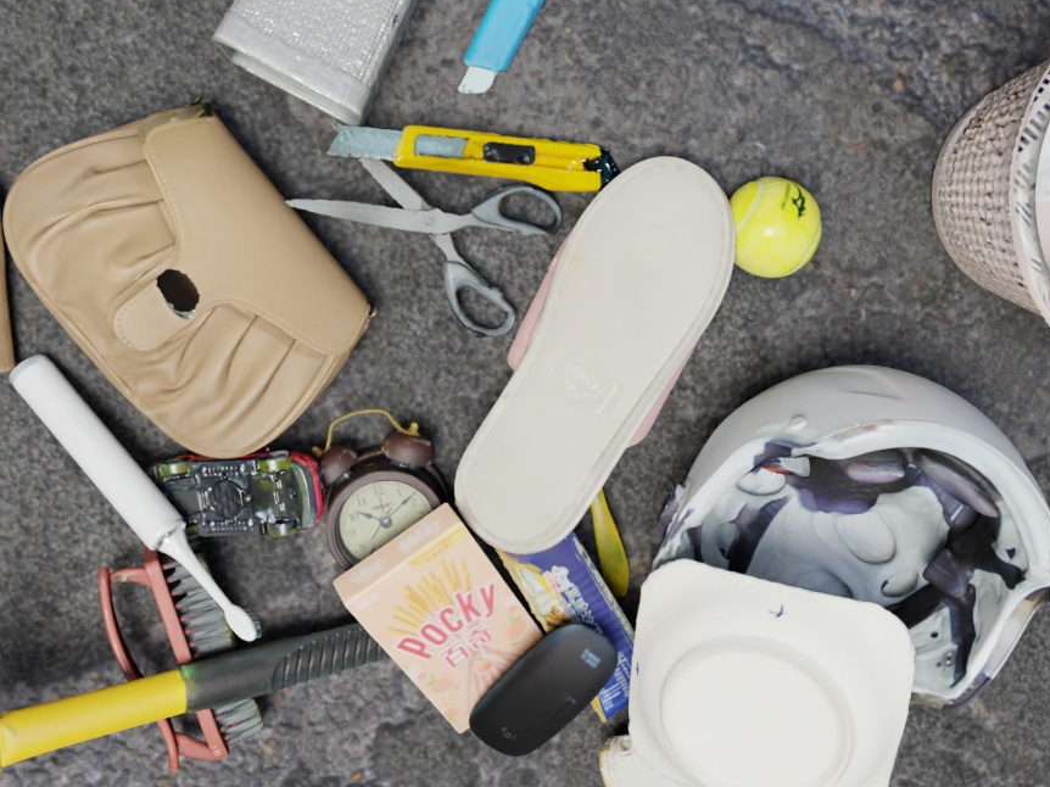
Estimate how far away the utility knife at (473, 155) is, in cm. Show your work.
Opposite edges: (333, 141), (618, 172)
Actual size across the line of sight ~ 17.7 cm
Size in pixels = sqrt((618 - 333)**2 + (172 - 141)**2) = 287 px
Focal length ~ 1120 px
Depth = focal length * actual size / size in pixels = 1120 * 17.7 / 287 = 69.1 cm
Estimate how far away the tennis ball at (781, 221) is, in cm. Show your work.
Opposite edges: (775, 176), (775, 278)
Actual size across the line of sight ~ 6.7 cm
Size in pixels = 278 - 176 = 102 px
Depth = focal length * actual size / size in pixels = 1120 * 6.7 / 102 = 73.6 cm
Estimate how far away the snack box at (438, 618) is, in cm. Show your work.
Opposite edges: (349, 567), (467, 730)
Actual size across the line of sight ~ 12.8 cm
Size in pixels = sqrt((467 - 349)**2 + (730 - 567)**2) = 201 px
Depth = focal length * actual size / size in pixels = 1120 * 12.8 / 201 = 71.3 cm
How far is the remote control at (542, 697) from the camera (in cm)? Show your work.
Opposite edges: (489, 746), (601, 634)
Actual size across the line of sight ~ 10.0 cm
Size in pixels = sqrt((601 - 489)**2 + (746 - 634)**2) = 158 px
Depth = focal length * actual size / size in pixels = 1120 * 10.0 / 158 = 70.9 cm
